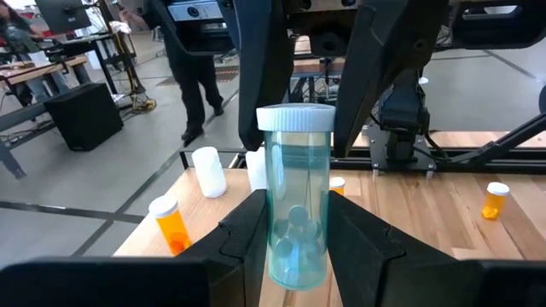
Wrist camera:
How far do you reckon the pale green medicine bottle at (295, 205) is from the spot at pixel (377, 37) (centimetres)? approximately 6.5 centimetres
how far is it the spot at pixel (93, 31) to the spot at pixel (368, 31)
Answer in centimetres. approximately 462.8 centimetres
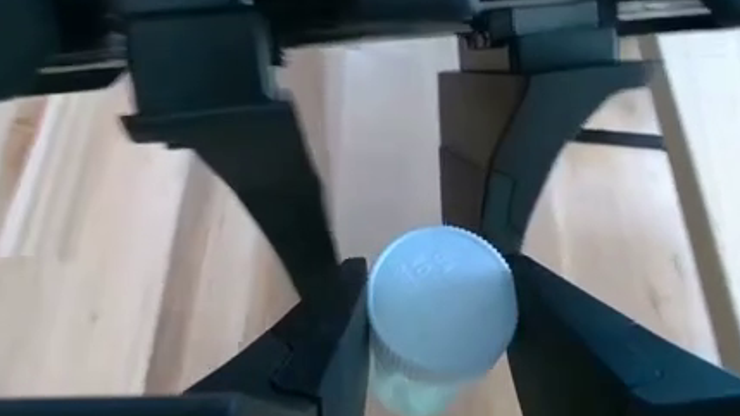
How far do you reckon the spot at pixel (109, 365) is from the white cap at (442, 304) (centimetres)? approximately 23.9 centimetres
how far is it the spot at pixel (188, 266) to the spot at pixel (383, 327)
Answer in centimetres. approximately 23.6 centimetres
